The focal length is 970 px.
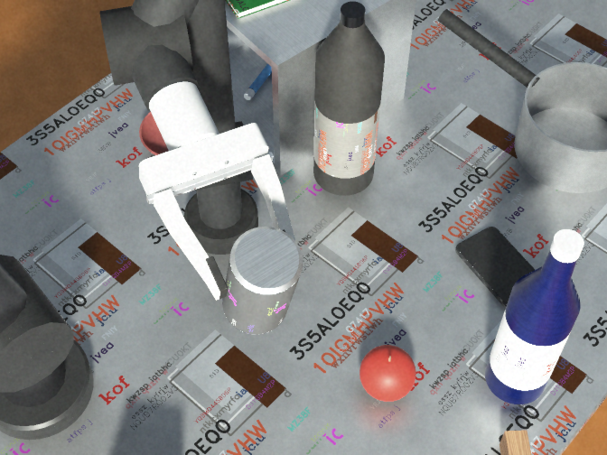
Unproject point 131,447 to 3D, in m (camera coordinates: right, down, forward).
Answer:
(-0.209, 0.267, 1.176)

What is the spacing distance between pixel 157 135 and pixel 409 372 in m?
0.55

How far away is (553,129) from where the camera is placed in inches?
57.80

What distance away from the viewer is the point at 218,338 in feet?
4.14

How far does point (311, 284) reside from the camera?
1.31m

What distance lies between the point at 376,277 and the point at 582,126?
1.369ft

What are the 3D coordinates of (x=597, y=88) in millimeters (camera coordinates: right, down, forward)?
(434, -206, 1447)

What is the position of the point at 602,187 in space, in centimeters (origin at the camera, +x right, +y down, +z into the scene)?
(42.9, -5.8, 140.4)

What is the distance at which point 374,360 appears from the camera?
1.18 meters

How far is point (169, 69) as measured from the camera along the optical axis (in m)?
0.97

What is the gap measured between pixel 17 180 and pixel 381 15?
57.5 cm

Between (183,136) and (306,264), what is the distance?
422 millimetres

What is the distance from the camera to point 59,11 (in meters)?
2.58

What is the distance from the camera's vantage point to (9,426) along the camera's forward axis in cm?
115.6

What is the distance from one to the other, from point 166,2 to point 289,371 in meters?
0.50

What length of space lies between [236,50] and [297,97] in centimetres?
27.9

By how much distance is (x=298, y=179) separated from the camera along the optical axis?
141.7 cm

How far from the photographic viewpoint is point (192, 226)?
132.5cm
